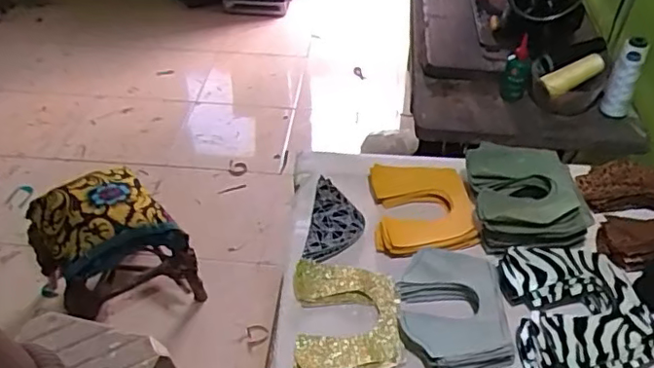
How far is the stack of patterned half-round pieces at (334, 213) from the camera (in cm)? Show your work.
Opposite edges: (330, 179), (313, 260)
True span ~ 11.5 cm
Span in the image = sqrt((330 - 313)**2 + (260 - 179)**2) = 83 px
Focal length ~ 590 px
Depth = focal length * true span / span in the image = 590 * 11.5 / 83 = 81.7 cm
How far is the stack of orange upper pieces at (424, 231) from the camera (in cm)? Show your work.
Opposite edges: (374, 232), (479, 233)
True span ~ 14.7 cm
Span in the image = sqrt((479 - 374)**2 + (233 - 232)**2) = 105 px
Depth = focal length * true span / span in the image = 590 * 14.7 / 105 = 82.6 cm
